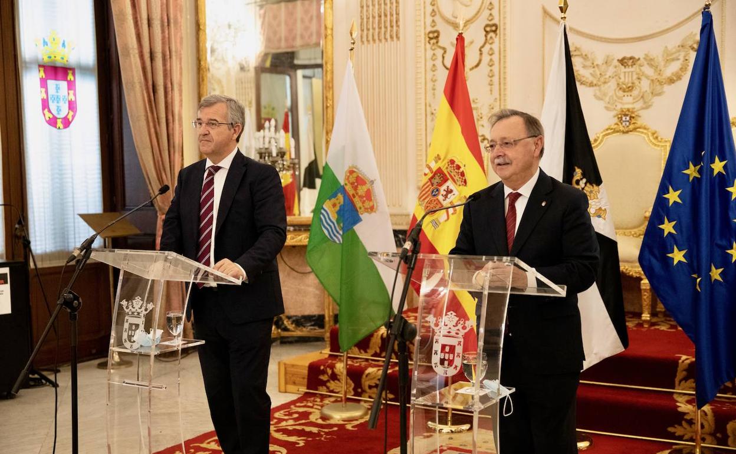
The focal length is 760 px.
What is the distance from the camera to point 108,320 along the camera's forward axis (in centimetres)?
636

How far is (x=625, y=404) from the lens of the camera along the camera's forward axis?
402cm

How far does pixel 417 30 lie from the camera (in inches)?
246

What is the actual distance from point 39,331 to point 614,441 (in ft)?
14.0

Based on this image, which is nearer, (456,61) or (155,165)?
(456,61)

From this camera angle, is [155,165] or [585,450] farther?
[155,165]

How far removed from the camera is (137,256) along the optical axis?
2549 millimetres

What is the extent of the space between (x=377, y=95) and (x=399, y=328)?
4.59 metres

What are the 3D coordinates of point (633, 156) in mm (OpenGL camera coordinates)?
(1917, 508, -5508)

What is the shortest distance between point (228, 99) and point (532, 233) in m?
1.32

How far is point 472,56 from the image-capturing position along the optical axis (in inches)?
238

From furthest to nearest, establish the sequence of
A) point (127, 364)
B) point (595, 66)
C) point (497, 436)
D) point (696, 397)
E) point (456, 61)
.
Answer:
point (595, 66) > point (456, 61) > point (696, 397) > point (127, 364) > point (497, 436)

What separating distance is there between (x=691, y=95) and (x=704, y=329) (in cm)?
115

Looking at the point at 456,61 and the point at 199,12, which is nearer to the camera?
the point at 456,61

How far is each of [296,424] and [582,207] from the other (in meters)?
2.45

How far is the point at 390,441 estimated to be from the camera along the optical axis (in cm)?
404

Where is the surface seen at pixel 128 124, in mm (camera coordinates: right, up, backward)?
(-2002, 861, -6391)

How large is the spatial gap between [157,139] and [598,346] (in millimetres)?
3844

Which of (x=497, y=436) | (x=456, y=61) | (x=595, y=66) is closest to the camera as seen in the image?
(x=497, y=436)

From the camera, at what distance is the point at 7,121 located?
565cm

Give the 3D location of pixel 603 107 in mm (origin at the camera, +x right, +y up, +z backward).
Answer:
(1737, 881, -5629)

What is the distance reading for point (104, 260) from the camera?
8.61 feet

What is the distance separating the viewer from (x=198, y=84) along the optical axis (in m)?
6.59
